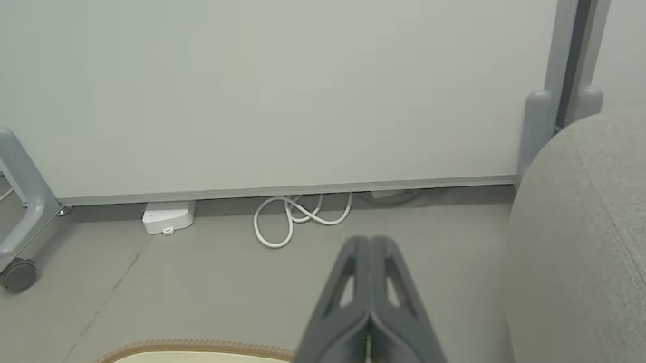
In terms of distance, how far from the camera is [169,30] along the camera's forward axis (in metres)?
0.730

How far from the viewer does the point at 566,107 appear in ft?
2.321

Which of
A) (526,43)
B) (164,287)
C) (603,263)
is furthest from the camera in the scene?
(164,287)

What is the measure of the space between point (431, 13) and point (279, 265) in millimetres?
487

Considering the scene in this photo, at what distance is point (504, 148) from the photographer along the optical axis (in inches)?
29.93

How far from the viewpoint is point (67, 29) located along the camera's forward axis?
753 mm

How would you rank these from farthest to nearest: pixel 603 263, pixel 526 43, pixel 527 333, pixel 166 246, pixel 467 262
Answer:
pixel 166 246 → pixel 467 262 → pixel 526 43 → pixel 527 333 → pixel 603 263

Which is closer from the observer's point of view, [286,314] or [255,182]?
[286,314]

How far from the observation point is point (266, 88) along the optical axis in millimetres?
763

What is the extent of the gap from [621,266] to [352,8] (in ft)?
1.738

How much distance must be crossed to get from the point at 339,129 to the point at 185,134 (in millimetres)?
278

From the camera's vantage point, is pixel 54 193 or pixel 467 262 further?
pixel 54 193

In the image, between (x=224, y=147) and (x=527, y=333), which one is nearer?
(x=527, y=333)

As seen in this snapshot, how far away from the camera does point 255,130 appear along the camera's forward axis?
0.810m

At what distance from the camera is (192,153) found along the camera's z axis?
0.856 m

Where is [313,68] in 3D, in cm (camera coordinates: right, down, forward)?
(-1.4, -17.8, 73.0)

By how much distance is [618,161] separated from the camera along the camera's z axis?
0.338 m

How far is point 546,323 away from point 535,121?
474mm

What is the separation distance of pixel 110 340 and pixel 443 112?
2.157 feet

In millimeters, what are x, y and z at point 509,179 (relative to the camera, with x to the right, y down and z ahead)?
(344, -5, 795)

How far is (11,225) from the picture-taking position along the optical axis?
1061mm

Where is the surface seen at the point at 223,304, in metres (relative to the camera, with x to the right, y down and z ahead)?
(-0.168, 0.208, 0.749)

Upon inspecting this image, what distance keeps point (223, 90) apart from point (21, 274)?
0.516m
